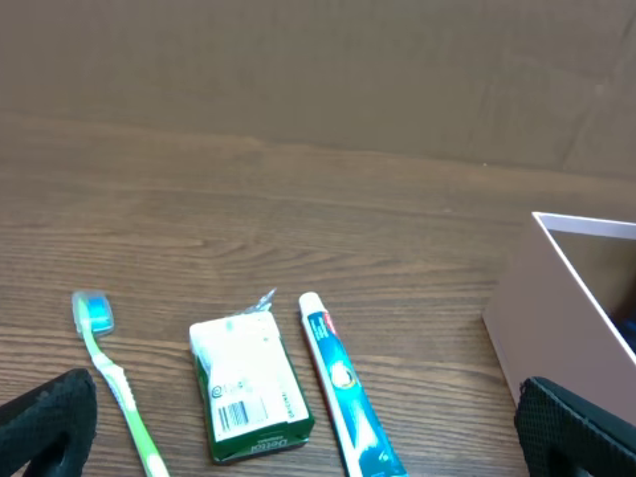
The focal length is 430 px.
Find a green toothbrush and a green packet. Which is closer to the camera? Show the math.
Green toothbrush: pixel (92, 310), depth: about 30.1 cm
Green packet: pixel (260, 422), depth: about 22.8 cm
Compare the depths: 22.8 < 30.1
Closer to the camera: green packet
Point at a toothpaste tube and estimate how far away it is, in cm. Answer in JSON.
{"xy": [369, 449], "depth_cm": 23.8}
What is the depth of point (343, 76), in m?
0.547
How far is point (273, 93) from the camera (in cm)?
56.0
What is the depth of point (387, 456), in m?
0.237
